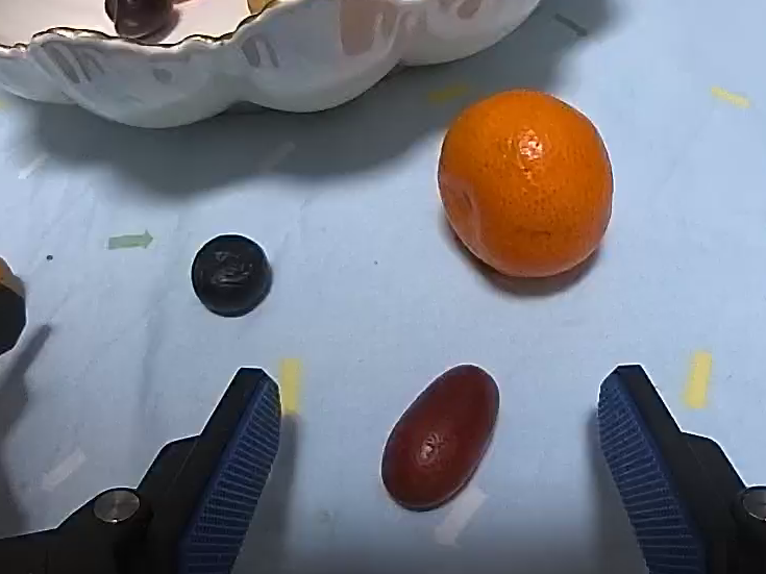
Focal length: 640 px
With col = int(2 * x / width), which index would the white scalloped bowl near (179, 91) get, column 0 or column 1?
column 0
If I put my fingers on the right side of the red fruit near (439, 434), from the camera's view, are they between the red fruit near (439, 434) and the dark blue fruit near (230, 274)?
no
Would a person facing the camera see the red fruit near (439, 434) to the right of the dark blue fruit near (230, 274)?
no
